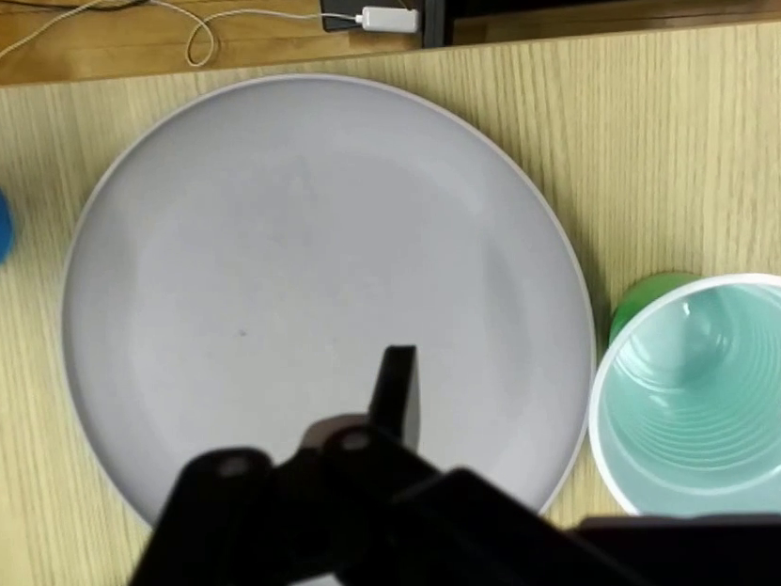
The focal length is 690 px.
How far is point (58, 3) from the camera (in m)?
1.043
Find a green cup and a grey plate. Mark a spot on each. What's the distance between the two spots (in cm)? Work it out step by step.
Green cup: at (702, 385), depth ≈ 32.3 cm
Grey plate: at (318, 244), depth ≈ 33.4 cm
Offset across the image ≈ 19.5 cm
Depth offset = 33.4 - 32.3 = 1.1 cm
Total distance = √(offset across the image² + depth offset²) = √(19.5² + 1.1²) = 19.5 cm
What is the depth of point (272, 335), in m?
0.345
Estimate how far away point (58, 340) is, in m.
0.340
